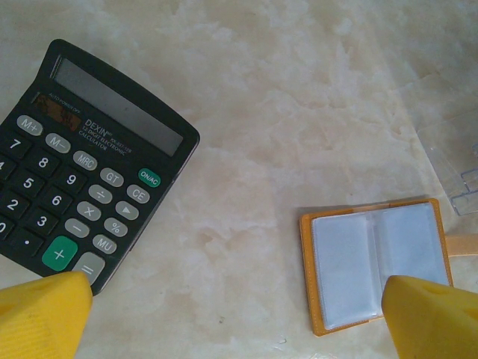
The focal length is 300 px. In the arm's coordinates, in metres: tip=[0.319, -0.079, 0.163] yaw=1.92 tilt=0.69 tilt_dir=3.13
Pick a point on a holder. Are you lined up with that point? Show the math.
Holder: at (373, 262)
Going straight down, the gripper lands at: (182, 256)
Error right in the picture ~ 0.174 m
Error up in the picture ~ -0.006 m
Picture right, in the arm's axes = (cos(yaw), sin(yaw)) = (cos(1.92), sin(1.92)) = (-0.342, 0.940)
Picture up, in the arm's axes = (-sin(yaw), cos(yaw)) = (-0.940, -0.342)
Move = error right * picture right + error up * picture up = 0.174 * (-0.342, 0.940) + (-0.006) * (-0.940, -0.342) = (-0.054, 0.166) m
Goal = tip + move = (0.319, -0.079) + (-0.054, 0.166) = (0.265, 0.087) m
Length of the move = sqrt((-0.054)**2 + 0.166**2) = 0.175 m
Lined up (within 0.02 m)? 0.175 >= 0.02, so no
